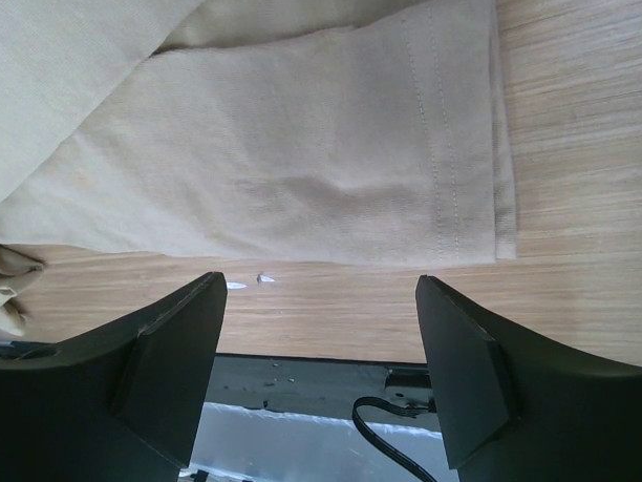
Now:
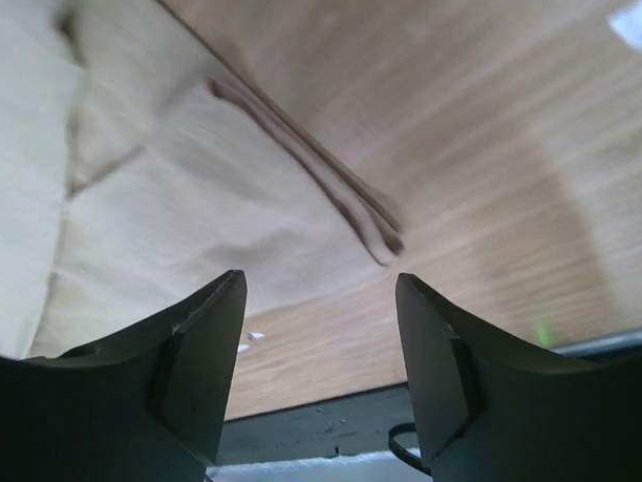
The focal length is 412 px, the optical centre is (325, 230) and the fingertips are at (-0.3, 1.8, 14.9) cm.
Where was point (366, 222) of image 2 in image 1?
[508, 213]
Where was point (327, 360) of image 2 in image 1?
[322, 323]
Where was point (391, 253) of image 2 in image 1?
[513, 251]
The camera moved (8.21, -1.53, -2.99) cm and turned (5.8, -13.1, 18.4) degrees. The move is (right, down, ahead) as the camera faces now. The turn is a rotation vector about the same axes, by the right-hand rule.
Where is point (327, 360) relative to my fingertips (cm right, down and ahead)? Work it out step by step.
In image 1: (322, 323)
Lens distortion: small
With the camera's turn undone = (322, 323) rotated by (-5.8, 13.1, -18.4) degrees = (456, 352)
Parallax in x = 456 - 327 = 129 px
Pixels from centre = 456 - 325 = 131 px
Depth = (focal length * move right - pixels from centre * move ahead) / parallax = (412 * 8.21 - 131 * (-2.99)) / 129 = (3382.52 - (-391.69)) / 129 = 3774.21 / 129 = 29.3 cm
Right of the camera = (x - centre x) * depth / focal length = (327 - 325) * 29.3 / 412 = 0.1 cm
Down from the camera = (y - centre y) * depth / focal length = (360 - 230) * 29.3 / 412 = 9.2 cm
Offset = (right, down, depth) - fingertips = (0.1, 9.2, 29.3) - (-0.3, 1.8, 14.9) = (0.4, 7.4, 14.4) cm
Between the fingers? no
